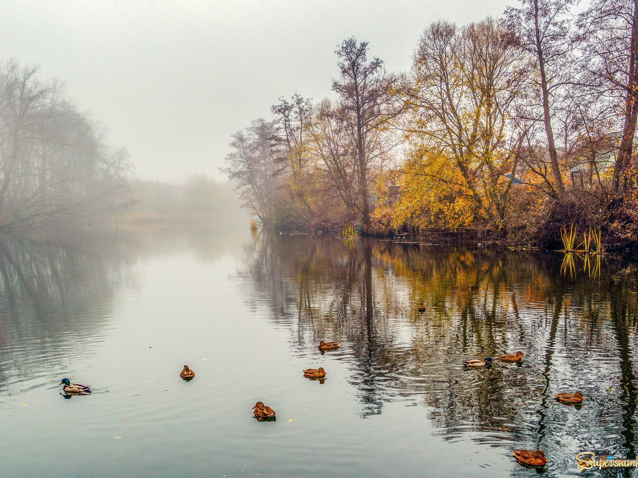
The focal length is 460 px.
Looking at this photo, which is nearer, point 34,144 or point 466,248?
point 466,248

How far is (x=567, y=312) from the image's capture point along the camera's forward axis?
9.43m

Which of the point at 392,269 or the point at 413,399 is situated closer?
the point at 413,399

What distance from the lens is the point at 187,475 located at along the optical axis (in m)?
3.93

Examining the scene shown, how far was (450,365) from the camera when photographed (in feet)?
20.9

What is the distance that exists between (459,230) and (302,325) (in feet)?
70.5

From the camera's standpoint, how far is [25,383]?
238 inches

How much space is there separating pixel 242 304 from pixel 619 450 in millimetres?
8582

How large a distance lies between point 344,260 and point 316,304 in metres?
9.57

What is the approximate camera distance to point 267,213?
52.7 meters

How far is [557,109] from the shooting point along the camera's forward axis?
1851 cm

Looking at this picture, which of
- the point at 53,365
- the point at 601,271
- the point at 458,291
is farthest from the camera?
the point at 601,271

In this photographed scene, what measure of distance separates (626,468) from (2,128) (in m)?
47.8

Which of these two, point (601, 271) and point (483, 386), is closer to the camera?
point (483, 386)

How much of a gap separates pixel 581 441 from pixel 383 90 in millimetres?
27974

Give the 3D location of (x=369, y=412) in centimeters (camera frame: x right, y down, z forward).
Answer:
(55, 190, 499)

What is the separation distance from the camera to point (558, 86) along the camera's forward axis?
1984 centimetres

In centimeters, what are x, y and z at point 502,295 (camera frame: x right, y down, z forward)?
(458, 141, 1139)

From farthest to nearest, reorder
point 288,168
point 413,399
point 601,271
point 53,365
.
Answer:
1. point 288,168
2. point 601,271
3. point 53,365
4. point 413,399

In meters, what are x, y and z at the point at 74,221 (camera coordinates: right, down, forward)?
(-26.57, -1.87, 49.33)

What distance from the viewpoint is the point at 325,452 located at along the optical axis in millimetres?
4239

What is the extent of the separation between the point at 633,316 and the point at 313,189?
30.2m

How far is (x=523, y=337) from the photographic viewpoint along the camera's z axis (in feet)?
25.1
